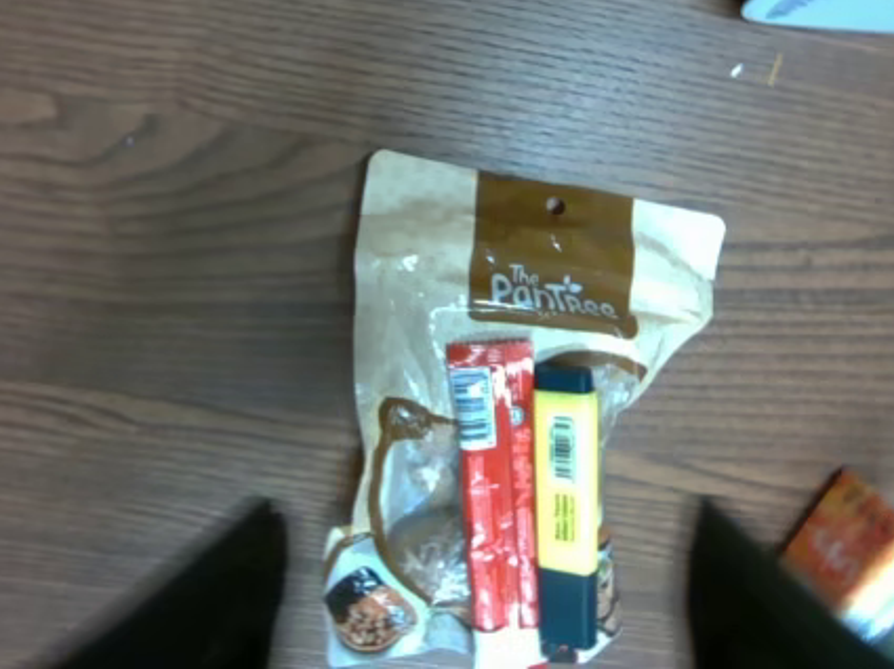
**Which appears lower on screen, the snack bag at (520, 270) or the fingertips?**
the fingertips

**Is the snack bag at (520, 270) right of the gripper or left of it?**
right

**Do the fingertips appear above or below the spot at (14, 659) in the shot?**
above

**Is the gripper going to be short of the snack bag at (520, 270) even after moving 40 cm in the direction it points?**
no

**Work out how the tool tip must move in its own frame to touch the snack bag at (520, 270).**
right by 1.9 cm, down by 3.8 cm and forward by 17.2 cm

